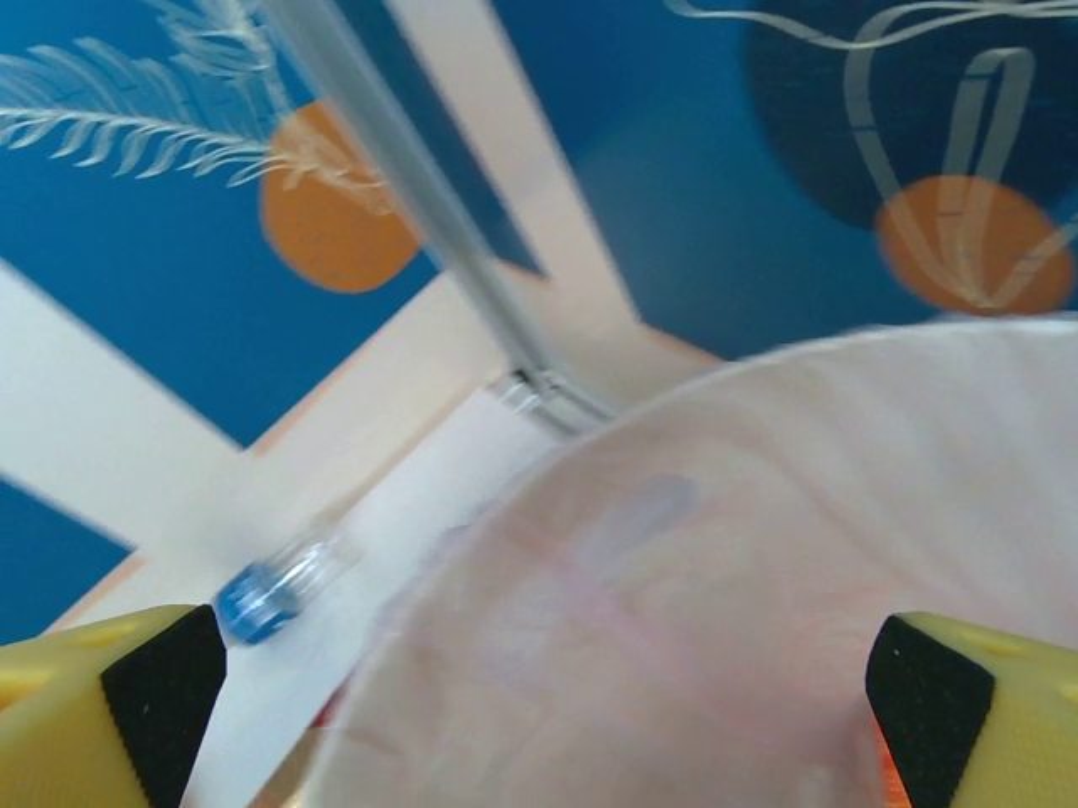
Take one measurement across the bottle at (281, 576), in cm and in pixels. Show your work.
True size ~ 5.7 cm
Endpoints: (266, 557), (304, 604)
Size in the image = sqrt((304 - 266)**2 + (604 - 557)**2) = 60 px
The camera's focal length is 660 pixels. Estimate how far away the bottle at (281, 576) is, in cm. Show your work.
Distance from the camera = focal length * true size / size in the image = 660 * 5.7 / 60 = 62.7 cm
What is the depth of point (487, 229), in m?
0.571
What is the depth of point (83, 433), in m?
0.522
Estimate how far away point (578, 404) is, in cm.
66.1
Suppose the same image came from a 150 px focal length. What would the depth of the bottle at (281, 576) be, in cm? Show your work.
Distance from the camera = focal length * true size / size in the image = 150 * 5.7 / 60 = 14.2 cm
